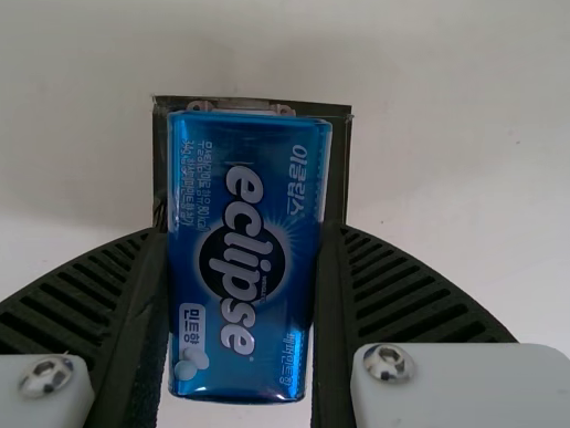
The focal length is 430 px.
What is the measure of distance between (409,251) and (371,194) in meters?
0.028

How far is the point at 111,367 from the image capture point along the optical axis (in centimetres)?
7.4

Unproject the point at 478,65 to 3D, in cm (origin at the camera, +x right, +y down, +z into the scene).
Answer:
(7.2, -5.5, 16.0)

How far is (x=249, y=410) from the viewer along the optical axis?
171 mm

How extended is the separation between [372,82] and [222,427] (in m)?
0.143

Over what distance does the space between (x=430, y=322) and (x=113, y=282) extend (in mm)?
68

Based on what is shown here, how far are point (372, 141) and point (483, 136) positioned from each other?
44 millimetres

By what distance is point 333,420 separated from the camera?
0.067 meters

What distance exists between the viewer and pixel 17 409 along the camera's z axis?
5.9cm

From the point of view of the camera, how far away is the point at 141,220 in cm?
14.9

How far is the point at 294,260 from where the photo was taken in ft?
0.361

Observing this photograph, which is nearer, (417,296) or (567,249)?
(417,296)

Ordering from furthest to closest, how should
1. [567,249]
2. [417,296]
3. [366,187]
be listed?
[567,249], [366,187], [417,296]

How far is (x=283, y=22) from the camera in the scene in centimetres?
14.5

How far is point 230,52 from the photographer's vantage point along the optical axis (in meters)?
0.144

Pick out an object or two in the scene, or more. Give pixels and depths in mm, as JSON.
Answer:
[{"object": "blue box", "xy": [245, 262], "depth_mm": 109}]

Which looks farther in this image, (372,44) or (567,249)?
(567,249)

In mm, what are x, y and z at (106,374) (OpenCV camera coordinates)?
(-30, 27, 73)
